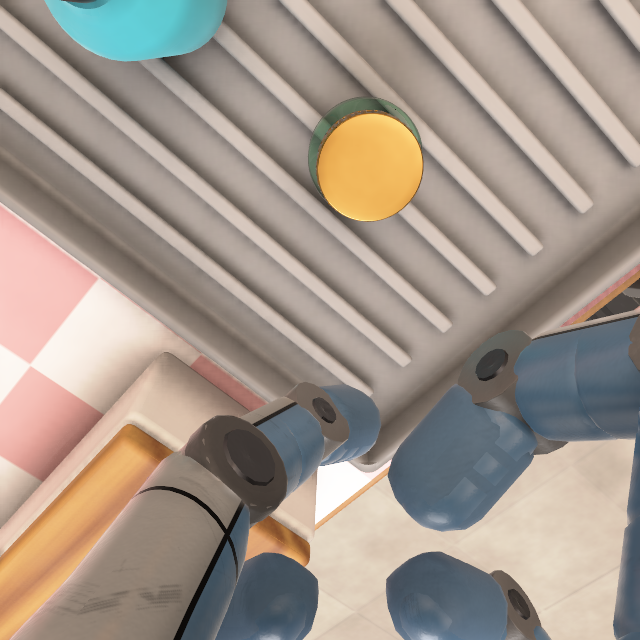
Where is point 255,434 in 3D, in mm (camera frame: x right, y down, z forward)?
(-9, 16, 82)

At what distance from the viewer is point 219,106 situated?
0.392 m

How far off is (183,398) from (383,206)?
0.735 ft

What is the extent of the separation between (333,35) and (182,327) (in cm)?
22.8

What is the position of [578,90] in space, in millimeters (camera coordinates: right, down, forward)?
(168, -149, 371)

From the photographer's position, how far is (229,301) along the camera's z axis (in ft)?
1.506

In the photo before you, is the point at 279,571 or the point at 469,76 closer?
the point at 279,571

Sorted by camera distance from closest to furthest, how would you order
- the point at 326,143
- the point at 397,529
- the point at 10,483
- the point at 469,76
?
the point at 326,143, the point at 469,76, the point at 10,483, the point at 397,529

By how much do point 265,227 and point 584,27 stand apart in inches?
9.81

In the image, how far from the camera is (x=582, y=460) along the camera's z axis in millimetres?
1462

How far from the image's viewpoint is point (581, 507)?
1533mm

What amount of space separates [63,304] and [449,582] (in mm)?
444

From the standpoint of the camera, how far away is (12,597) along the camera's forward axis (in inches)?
18.08

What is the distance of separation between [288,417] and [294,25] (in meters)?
0.344

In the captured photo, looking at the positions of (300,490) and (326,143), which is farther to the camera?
(300,490)

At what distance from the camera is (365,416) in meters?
0.114

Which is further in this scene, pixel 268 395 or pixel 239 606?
pixel 268 395

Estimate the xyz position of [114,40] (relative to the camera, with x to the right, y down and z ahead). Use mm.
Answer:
(-97, -132, 269)

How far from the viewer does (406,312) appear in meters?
0.459

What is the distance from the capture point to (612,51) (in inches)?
14.57

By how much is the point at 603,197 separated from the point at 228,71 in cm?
27.9

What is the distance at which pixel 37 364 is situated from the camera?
0.496 m

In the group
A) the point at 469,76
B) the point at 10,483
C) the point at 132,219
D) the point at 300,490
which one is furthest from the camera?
the point at 10,483
